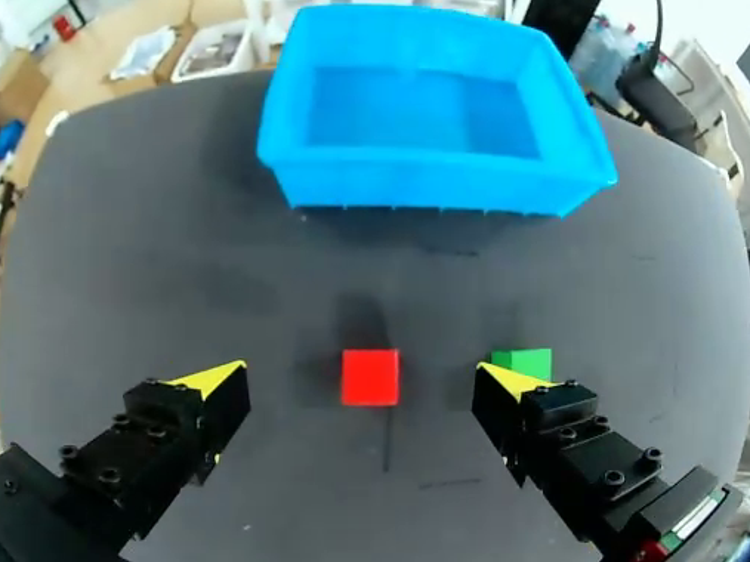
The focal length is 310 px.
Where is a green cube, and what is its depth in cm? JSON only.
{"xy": [524, 361], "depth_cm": 16.1}
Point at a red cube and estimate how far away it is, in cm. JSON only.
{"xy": [370, 376], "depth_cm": 16.0}
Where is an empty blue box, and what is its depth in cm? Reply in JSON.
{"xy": [428, 113], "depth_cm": 24.7}
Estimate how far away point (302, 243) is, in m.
0.213
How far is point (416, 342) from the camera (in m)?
0.193
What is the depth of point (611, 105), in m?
1.159
